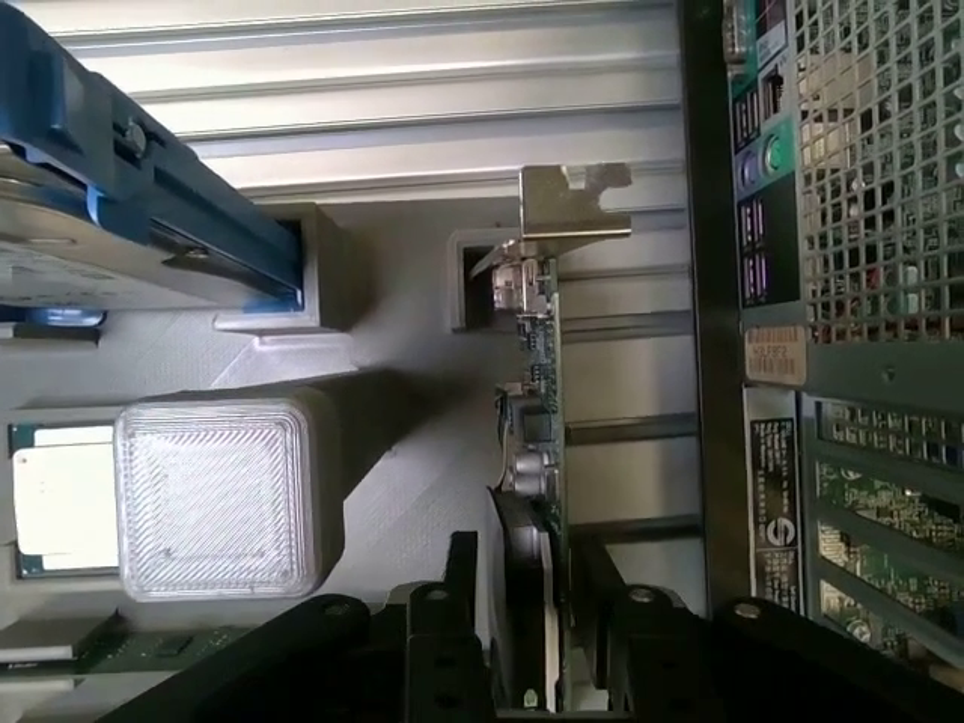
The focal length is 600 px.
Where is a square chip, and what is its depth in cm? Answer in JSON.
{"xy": [57, 496], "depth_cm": 20.5}
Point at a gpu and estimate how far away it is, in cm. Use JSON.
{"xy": [536, 436], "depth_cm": 14.8}
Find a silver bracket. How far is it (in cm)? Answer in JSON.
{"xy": [576, 204], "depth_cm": 10.0}
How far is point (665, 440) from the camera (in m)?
0.23
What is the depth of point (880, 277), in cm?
13.8
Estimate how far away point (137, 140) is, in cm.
9.5
